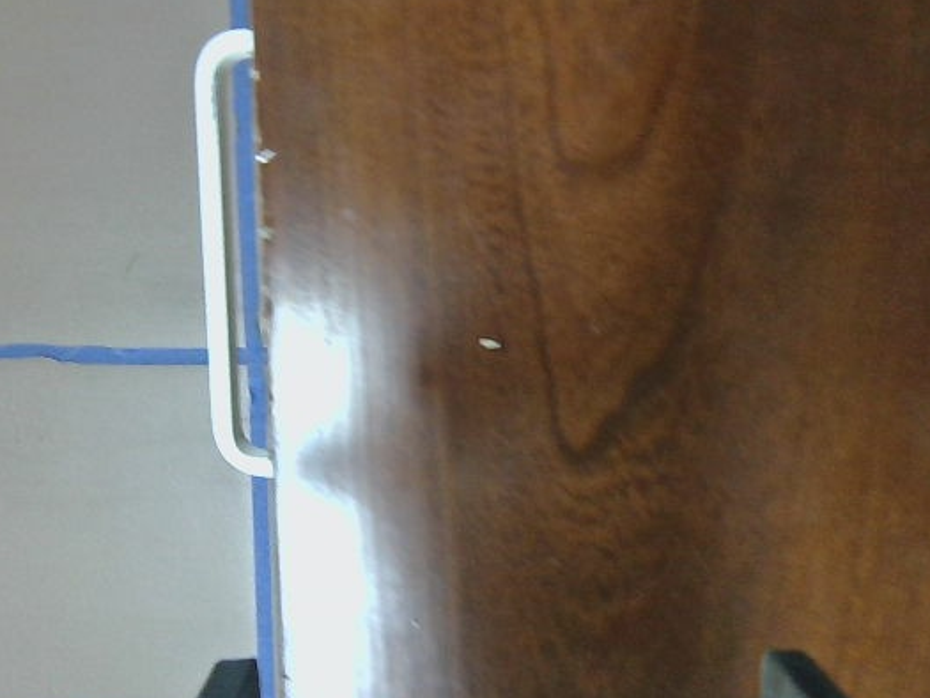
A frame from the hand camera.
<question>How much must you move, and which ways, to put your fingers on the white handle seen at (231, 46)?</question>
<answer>Left: 9.0 centimetres, then up: 16.1 centimetres, then forward: 15.7 centimetres</answer>
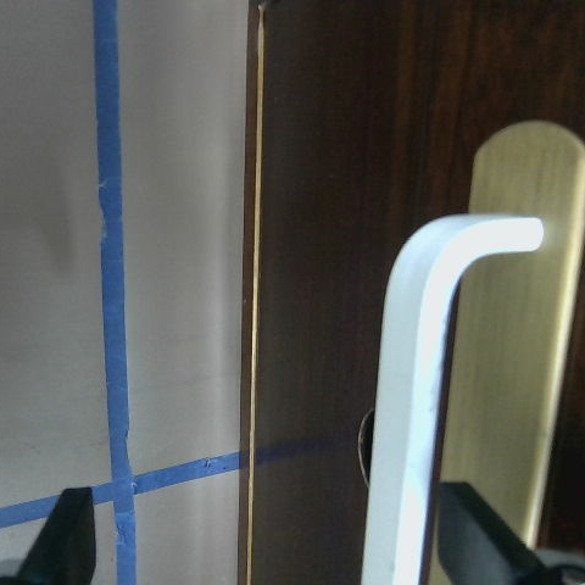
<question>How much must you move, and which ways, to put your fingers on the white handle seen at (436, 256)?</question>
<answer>Right: 3.3 centimetres, then up: 7.0 centimetres, then back: 3.5 centimetres</answer>
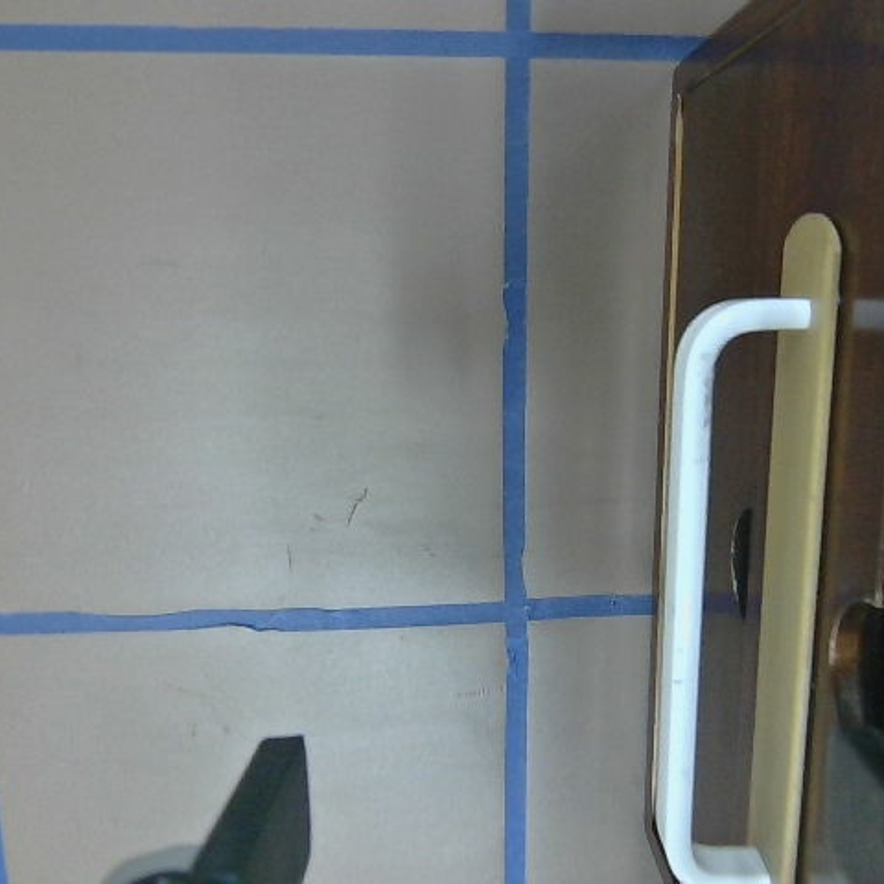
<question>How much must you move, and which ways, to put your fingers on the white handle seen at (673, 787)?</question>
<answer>Right: 3.6 centimetres, then down: 4.5 centimetres, then forward: 7.0 centimetres</answer>
